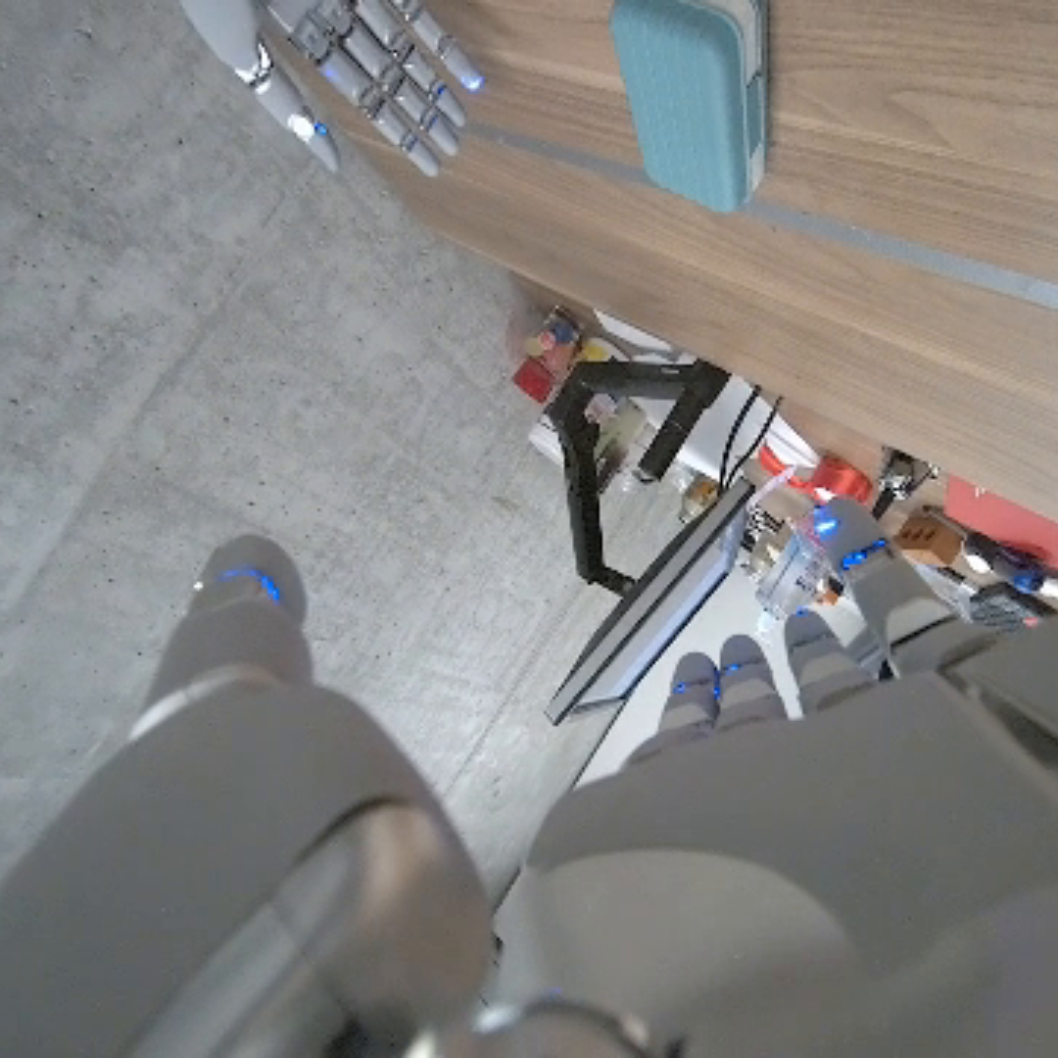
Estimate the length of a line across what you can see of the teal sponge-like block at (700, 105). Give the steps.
True span ≈ 7.7 cm
Edges: (630, 105), (765, 105)
Span in pixels = 765 − 630 = 135 px
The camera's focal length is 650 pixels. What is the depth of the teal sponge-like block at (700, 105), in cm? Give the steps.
Distance = focal length × true span / span in pixels = 650 × 7.7 / 135 = 37.1 cm
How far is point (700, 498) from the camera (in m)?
1.64
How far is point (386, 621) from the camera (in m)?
1.37
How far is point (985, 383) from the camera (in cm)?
46.9
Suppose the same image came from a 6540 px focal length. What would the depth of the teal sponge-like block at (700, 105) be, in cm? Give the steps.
Distance = focal length × true span / span in pixels = 6540 × 7.7 / 135 = 373.0 cm
